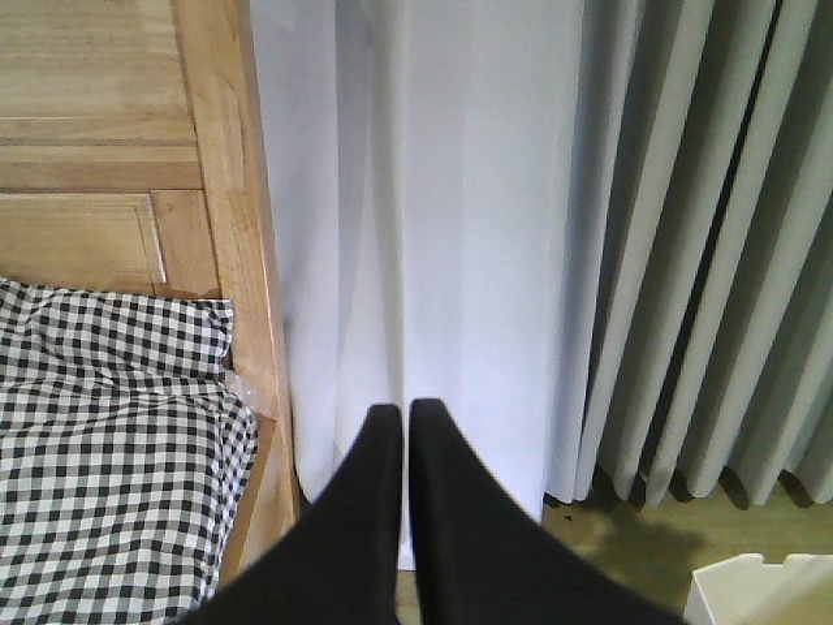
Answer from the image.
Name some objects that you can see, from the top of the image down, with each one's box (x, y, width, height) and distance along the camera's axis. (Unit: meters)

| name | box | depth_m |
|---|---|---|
| wooden bed frame | [0, 0, 298, 582] | 0.741 |
| white curtain | [251, 0, 582, 516] | 0.988 |
| black white checkered mattress | [0, 279, 256, 345] | 0.658 |

